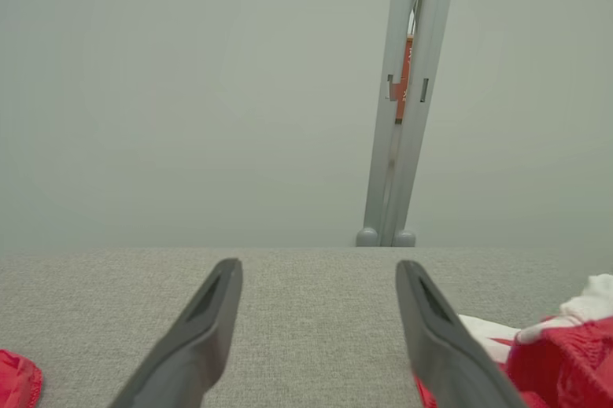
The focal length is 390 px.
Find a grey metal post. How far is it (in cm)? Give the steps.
Location: (397, 139)
Opposite edges: (377, 109), (427, 117)
Apparent span = sqrt((427 - 377)^2 + (117 - 109)^2) = 51 px
True span ≈ 8.0 cm
Depth = focal length * true span / apparent span = 390 * 8.0 / 51 = 61.2 cm
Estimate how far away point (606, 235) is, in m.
0.732
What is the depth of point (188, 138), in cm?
60.3
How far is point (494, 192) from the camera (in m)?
0.675
